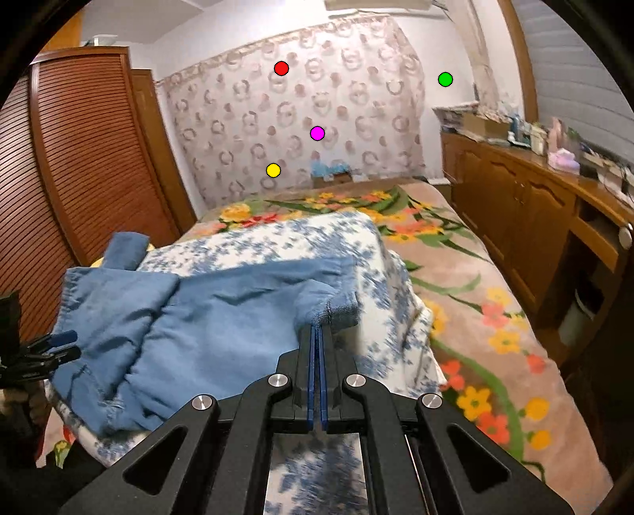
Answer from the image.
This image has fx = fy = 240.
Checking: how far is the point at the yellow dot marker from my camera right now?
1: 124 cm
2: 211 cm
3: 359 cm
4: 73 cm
2

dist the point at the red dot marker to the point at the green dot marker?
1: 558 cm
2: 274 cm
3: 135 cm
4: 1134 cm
3

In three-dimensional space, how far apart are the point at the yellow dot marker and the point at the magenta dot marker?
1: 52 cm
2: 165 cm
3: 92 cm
1

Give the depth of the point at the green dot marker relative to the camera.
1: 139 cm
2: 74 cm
1

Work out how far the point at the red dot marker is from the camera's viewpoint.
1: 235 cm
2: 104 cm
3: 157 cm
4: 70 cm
3

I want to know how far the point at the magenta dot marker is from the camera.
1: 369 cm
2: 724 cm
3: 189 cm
3

